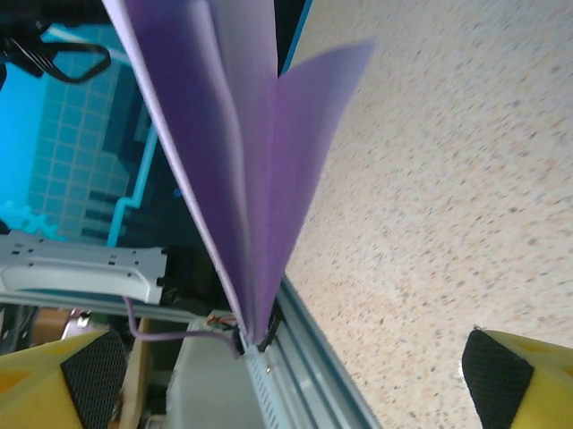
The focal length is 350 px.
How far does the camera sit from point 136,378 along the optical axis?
5.051 ft

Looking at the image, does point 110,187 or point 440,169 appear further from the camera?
point 110,187

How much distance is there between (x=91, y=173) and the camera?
28.16 inches

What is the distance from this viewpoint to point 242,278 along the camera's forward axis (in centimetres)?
10.6

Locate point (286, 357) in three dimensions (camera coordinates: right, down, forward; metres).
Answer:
(-0.001, 0.171, 0.428)

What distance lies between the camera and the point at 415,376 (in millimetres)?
254

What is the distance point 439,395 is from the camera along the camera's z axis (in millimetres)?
234

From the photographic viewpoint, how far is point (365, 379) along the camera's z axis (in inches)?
11.80

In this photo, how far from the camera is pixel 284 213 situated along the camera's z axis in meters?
0.114

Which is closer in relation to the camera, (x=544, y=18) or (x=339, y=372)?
(x=544, y=18)

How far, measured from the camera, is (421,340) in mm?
258

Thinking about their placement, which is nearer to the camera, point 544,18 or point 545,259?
point 545,259

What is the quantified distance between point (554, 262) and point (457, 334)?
7.5 centimetres

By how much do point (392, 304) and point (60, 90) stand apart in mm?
696

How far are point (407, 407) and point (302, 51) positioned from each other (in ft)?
1.960

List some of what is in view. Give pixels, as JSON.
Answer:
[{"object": "paper", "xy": [242, 160]}]

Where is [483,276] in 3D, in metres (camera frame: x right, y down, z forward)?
(0.127, 0.038, 0.226)
